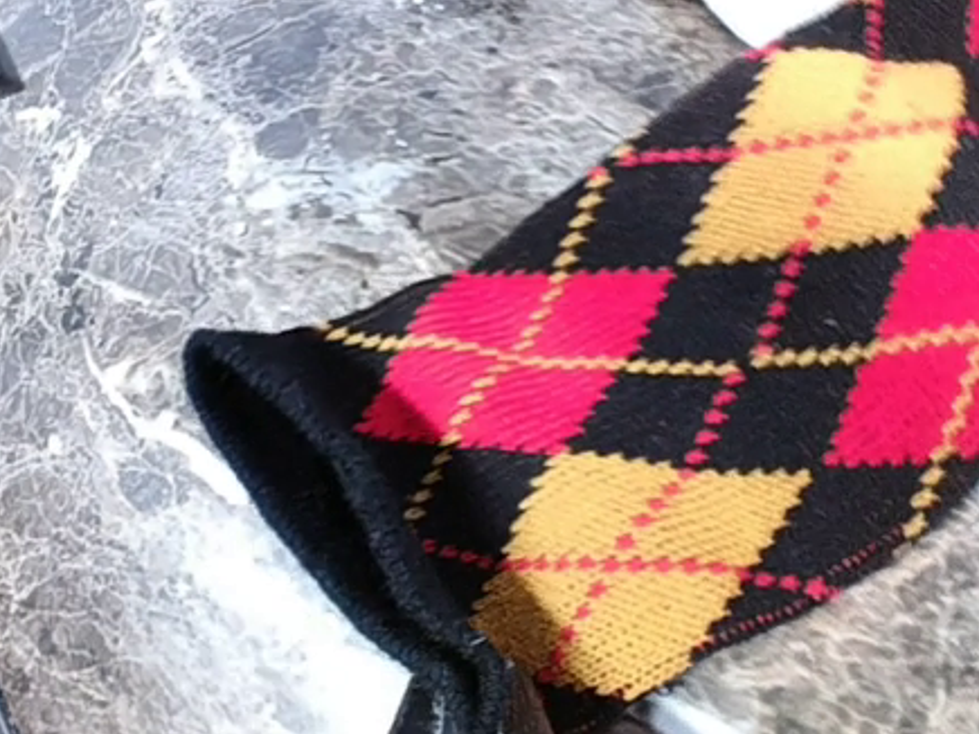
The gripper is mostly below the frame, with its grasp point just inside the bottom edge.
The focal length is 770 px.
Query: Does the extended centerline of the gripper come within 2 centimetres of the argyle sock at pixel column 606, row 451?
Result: no
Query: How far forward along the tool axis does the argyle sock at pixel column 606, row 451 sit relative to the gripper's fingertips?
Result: 0.022 metres ahead.
